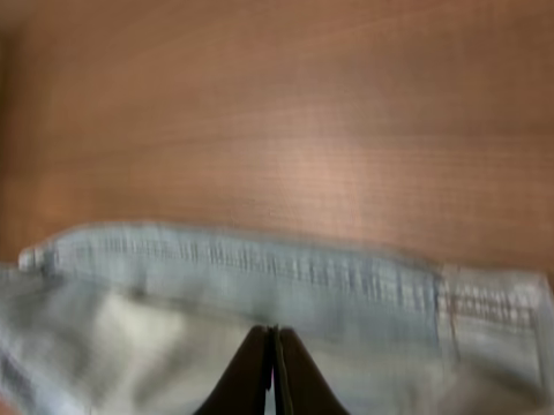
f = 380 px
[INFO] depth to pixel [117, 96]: 0.365m
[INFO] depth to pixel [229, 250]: 0.242m
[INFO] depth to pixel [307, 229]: 0.202m
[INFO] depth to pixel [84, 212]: 0.396m
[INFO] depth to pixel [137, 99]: 0.336m
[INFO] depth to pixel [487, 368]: 0.145m
